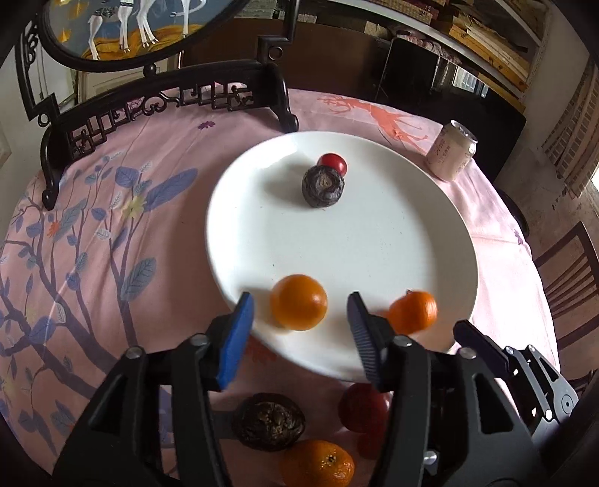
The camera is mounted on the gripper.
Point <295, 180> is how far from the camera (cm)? 23.2
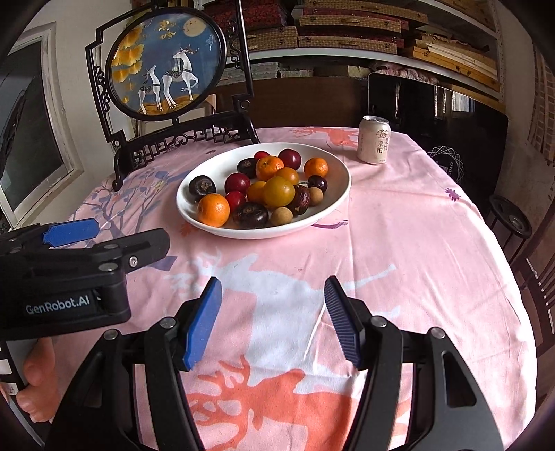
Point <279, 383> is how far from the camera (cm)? 13.1
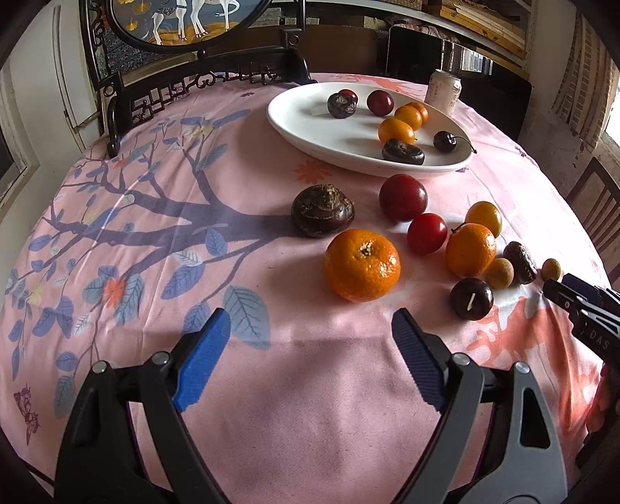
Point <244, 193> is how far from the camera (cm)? 19.5
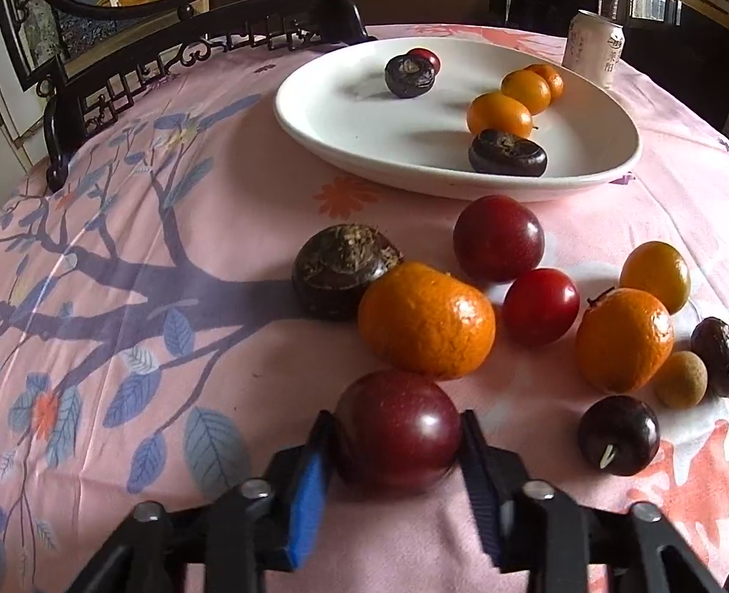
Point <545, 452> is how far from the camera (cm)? 11.2
